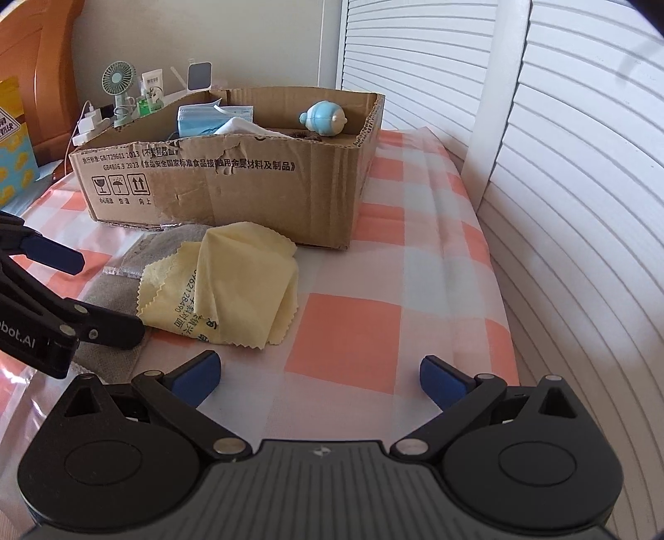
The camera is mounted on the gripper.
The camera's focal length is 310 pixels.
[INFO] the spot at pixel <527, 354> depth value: 28.2 centimeters.
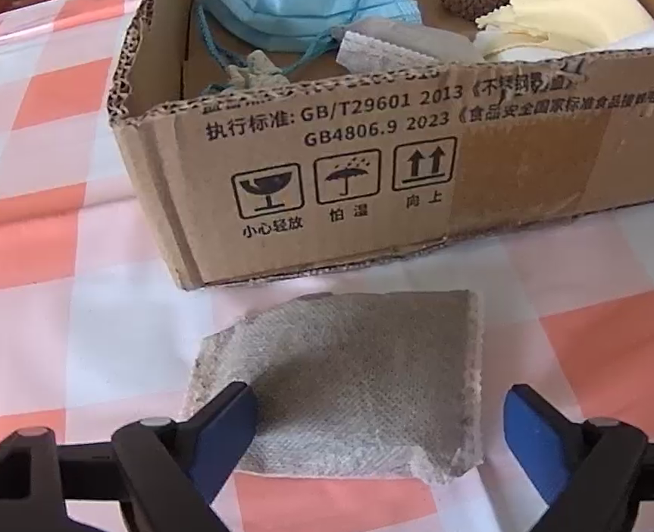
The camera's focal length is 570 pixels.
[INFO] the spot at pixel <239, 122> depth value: 14.5 centimeters.
